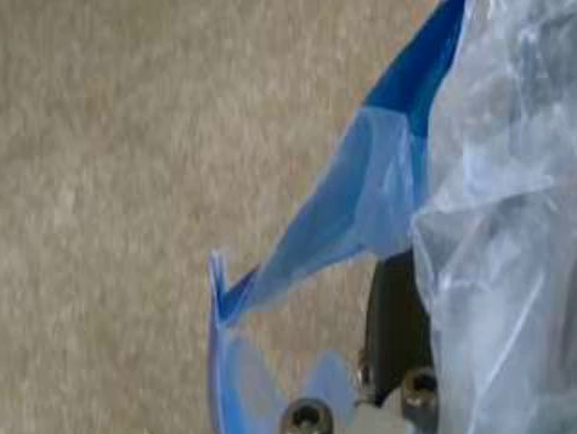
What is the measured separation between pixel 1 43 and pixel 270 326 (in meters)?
0.286

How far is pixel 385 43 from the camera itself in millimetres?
530

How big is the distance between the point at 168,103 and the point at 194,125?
0.027 m

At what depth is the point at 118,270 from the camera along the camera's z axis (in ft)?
1.535

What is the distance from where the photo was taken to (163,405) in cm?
43.3

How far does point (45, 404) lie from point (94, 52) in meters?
0.218

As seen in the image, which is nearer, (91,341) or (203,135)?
(91,341)

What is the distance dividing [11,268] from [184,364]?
13.6cm

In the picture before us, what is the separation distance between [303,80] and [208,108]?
0.080 meters

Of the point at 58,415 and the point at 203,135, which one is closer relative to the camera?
the point at 58,415

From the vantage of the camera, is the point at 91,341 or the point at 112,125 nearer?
the point at 91,341

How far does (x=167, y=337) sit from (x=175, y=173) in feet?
0.330

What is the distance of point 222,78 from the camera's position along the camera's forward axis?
52.1cm

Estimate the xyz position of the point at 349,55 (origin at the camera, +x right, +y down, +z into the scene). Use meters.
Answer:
(0.055, -0.107, 0.527)

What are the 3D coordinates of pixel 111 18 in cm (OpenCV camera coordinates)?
(-14.5, -12.5, 54.2)

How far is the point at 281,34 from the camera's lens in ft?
1.754

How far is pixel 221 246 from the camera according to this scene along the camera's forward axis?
471 mm

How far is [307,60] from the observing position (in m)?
0.526

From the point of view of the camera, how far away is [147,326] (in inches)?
17.83

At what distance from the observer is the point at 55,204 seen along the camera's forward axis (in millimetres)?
486

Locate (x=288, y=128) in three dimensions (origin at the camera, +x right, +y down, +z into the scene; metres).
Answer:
(0.002, -0.055, 0.504)
